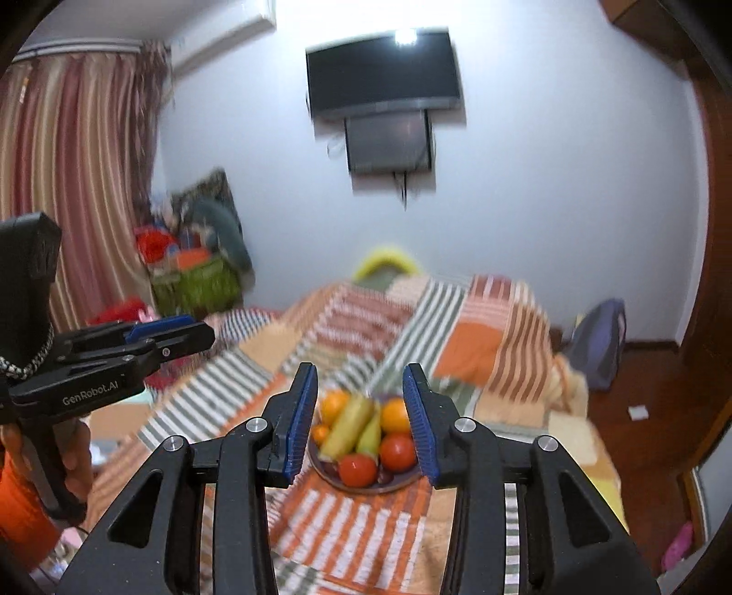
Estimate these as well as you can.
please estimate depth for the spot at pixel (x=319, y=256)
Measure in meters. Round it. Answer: 1.56 m or so.
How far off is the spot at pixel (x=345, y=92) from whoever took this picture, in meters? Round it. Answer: The camera is 1.08 m from the spot at pixel (x=345, y=92).
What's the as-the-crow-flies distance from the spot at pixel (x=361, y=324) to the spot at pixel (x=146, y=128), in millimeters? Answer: It's about 2128 mm.
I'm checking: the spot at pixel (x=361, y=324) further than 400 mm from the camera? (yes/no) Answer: yes
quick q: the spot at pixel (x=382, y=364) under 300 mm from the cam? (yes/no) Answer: no
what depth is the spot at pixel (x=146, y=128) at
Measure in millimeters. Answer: Approximately 1305 mm.
